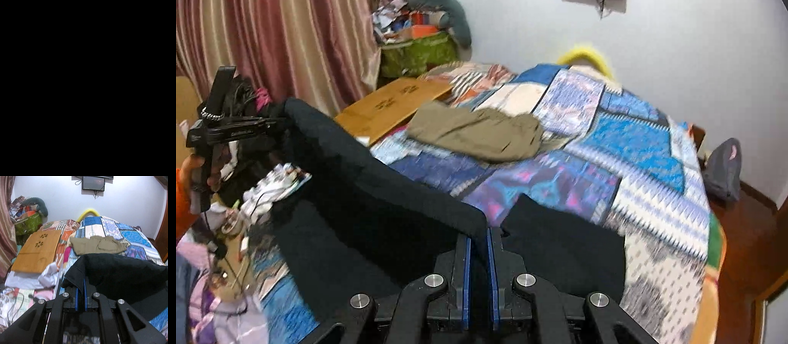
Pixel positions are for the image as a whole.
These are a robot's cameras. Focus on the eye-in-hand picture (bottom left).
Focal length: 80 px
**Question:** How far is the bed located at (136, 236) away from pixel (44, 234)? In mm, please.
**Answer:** Around 867 millimeters.

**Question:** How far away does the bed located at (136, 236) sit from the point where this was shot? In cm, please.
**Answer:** Roughly 58.1 centimeters.

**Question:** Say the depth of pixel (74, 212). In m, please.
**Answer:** The depth is 1.354 meters.

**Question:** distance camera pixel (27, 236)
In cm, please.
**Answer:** 118.9 centimeters, roughly.

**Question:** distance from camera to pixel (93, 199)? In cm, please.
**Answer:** Depth: 115.4 centimeters.

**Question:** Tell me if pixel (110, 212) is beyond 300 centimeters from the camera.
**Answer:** nope

